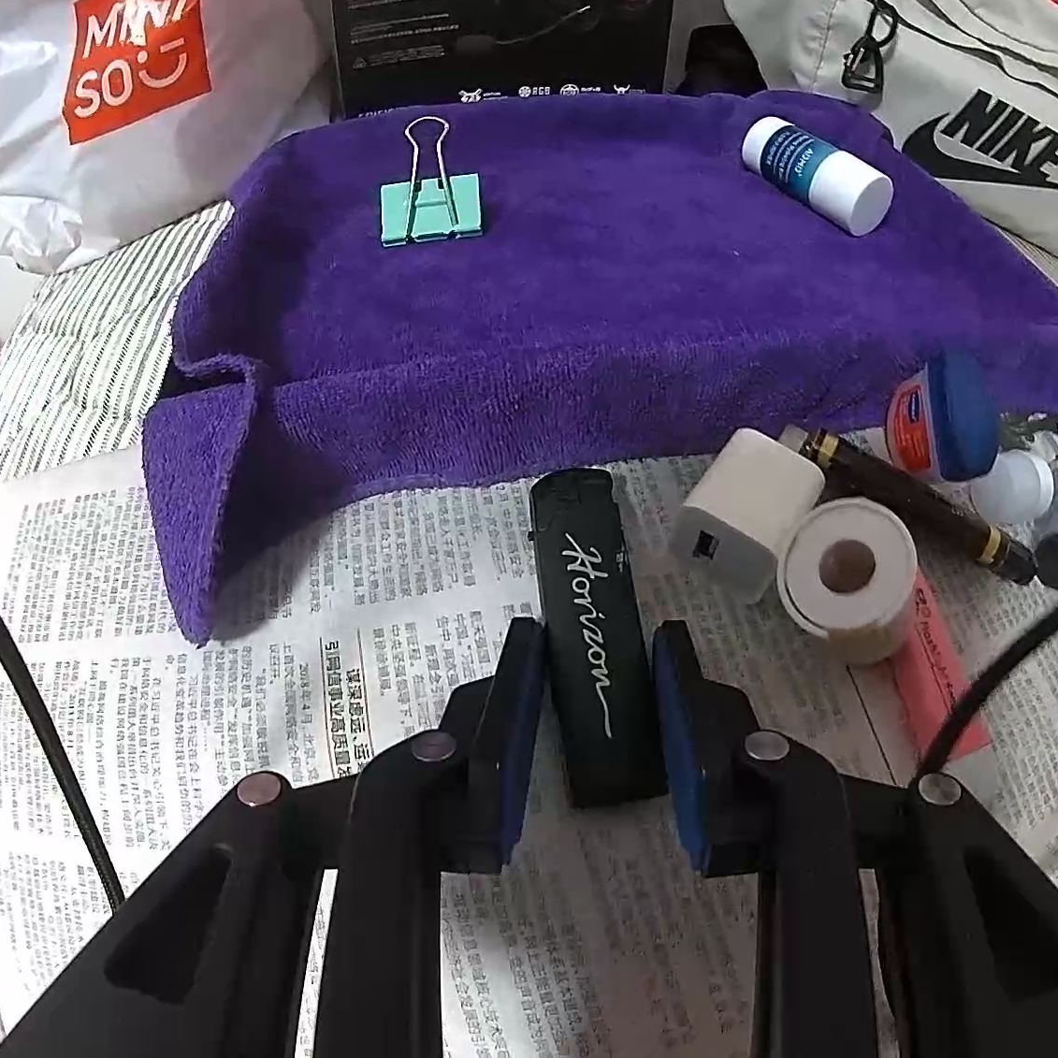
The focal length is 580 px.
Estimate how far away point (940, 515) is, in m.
0.136
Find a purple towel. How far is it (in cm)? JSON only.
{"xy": [644, 299], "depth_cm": 19.4}
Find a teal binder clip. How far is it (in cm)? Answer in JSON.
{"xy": [442, 207], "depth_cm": 20.8}
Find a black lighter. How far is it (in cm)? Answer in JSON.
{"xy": [597, 650], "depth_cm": 11.4}
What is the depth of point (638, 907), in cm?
9.4
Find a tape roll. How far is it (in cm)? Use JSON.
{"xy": [847, 570], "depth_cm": 11.3}
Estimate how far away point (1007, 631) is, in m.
0.132
